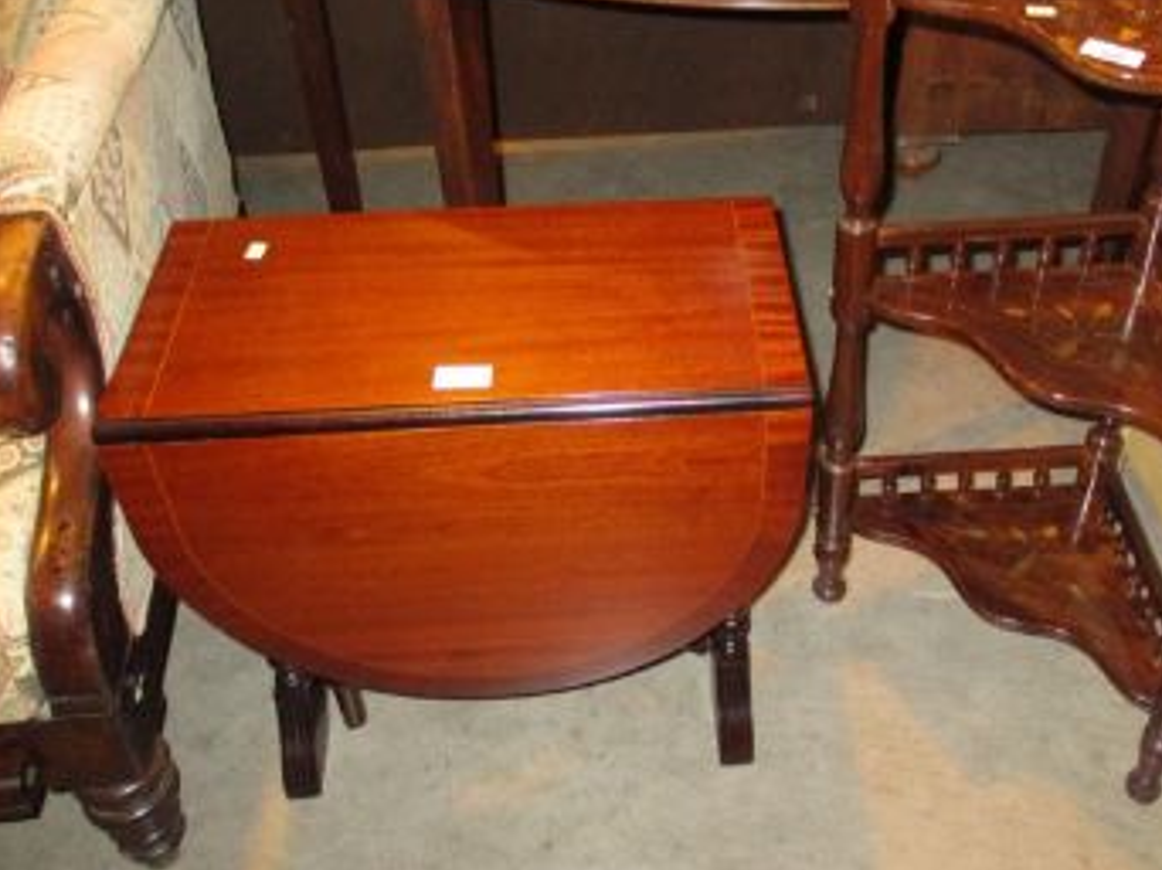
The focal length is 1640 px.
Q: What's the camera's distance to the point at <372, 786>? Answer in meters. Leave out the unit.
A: 1.566
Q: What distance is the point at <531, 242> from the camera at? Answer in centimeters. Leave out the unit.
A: 140.9
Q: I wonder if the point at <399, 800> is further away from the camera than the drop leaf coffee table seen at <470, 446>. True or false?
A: True
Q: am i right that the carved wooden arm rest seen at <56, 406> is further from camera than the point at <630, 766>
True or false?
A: False
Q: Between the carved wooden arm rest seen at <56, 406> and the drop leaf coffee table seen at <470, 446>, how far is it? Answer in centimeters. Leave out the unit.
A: 33.9
